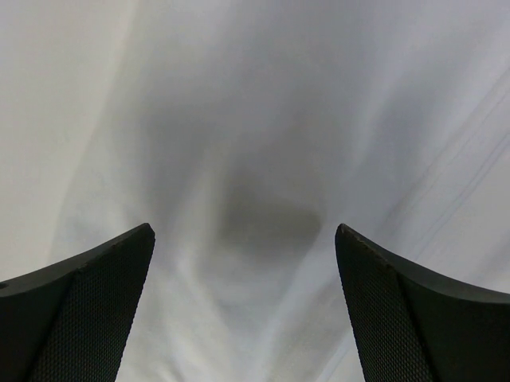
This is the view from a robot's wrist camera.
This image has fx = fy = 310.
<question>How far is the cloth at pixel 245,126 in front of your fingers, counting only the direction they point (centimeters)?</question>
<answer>around 4.0 centimeters</answer>
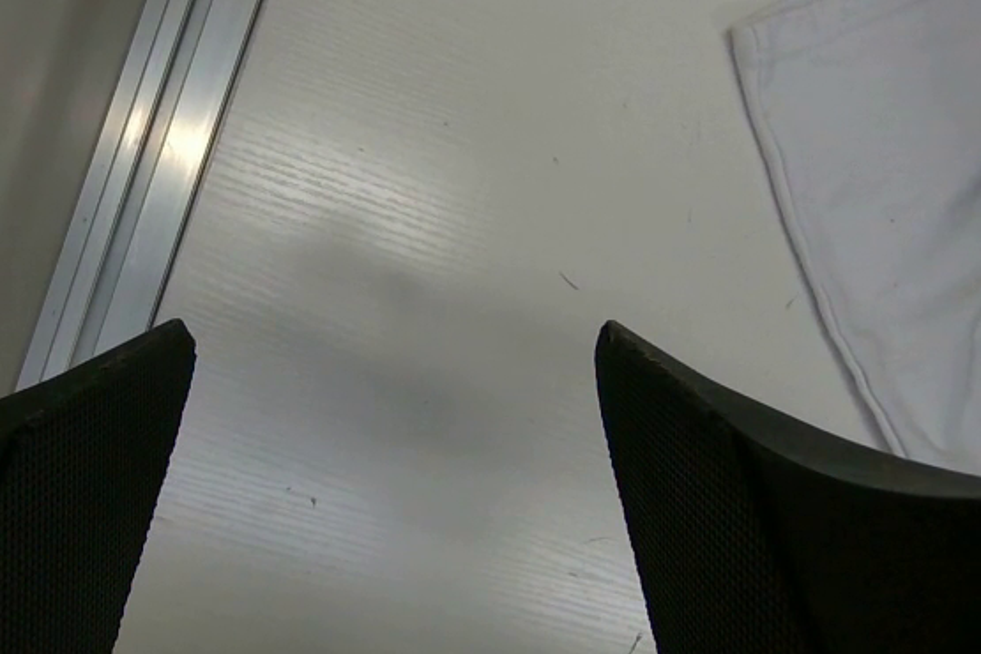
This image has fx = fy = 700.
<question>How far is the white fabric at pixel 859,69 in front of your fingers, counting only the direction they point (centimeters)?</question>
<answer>around 21.0 centimeters</answer>
